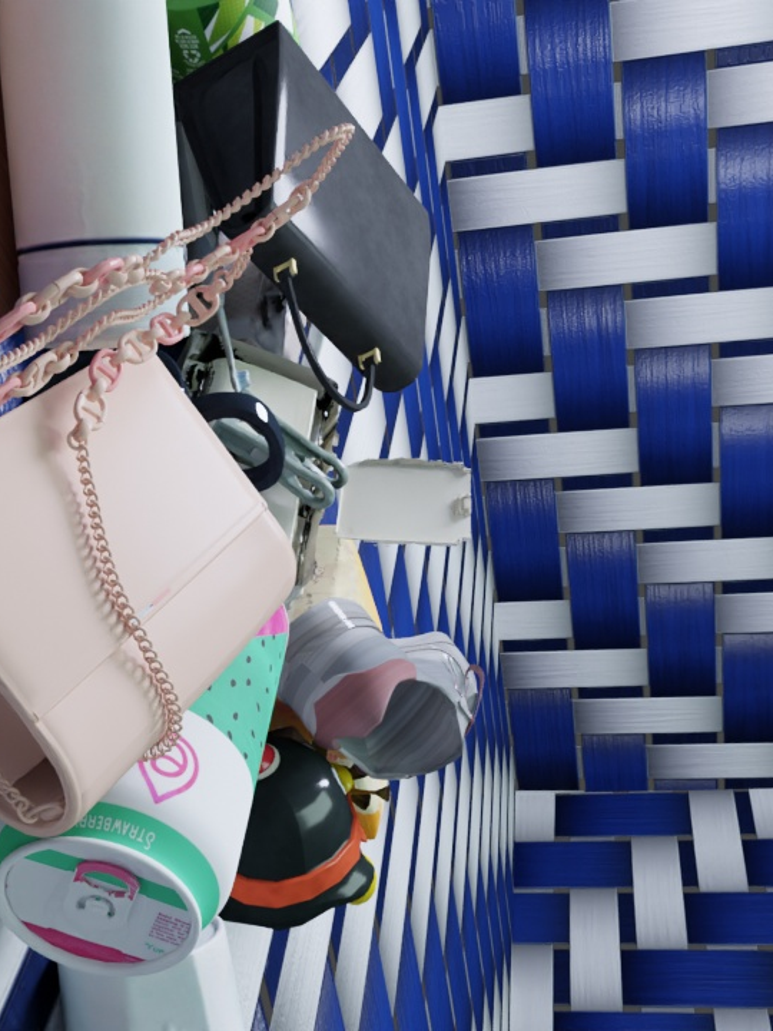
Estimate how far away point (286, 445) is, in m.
0.68
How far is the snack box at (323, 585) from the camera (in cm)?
94.8
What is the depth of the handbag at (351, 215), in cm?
73.9
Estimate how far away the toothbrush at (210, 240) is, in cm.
74.0
